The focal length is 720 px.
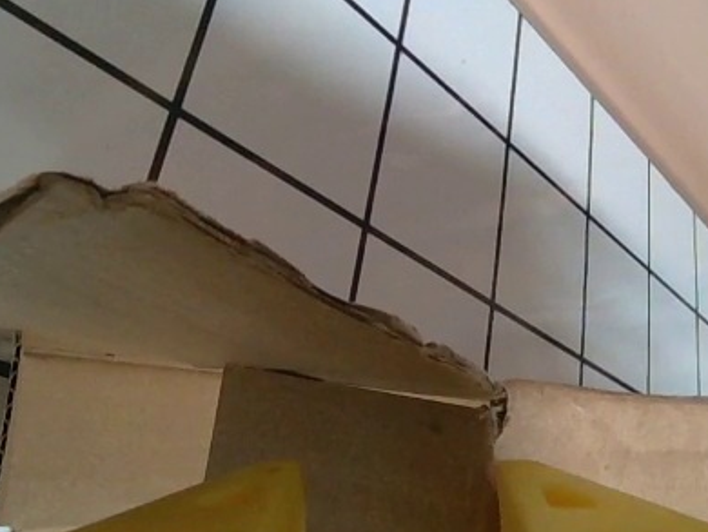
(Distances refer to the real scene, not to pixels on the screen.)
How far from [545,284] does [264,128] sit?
0.703 feet

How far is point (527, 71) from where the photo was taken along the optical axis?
0.444 m

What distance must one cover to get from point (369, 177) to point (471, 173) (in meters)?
0.082

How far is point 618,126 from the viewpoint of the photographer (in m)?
0.538

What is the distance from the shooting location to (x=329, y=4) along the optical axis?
0.318 metres

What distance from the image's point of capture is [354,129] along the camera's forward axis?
0.318m

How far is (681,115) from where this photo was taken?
1.892 feet

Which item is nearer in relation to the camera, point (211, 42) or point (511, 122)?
point (211, 42)

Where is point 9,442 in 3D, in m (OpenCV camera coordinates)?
(-0.092, 0.047, 0.198)

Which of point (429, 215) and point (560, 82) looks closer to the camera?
point (429, 215)

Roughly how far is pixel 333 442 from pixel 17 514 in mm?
138

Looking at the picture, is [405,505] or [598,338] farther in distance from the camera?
[598,338]

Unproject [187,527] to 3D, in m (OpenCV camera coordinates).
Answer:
(-0.017, 0.027, 0.075)

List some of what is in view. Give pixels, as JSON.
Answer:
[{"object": "raised torn-edged panel", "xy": [135, 267]}]

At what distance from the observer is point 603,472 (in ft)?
0.360

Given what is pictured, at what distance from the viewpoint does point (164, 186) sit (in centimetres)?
24.4

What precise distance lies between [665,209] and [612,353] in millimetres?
176

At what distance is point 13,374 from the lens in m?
0.201
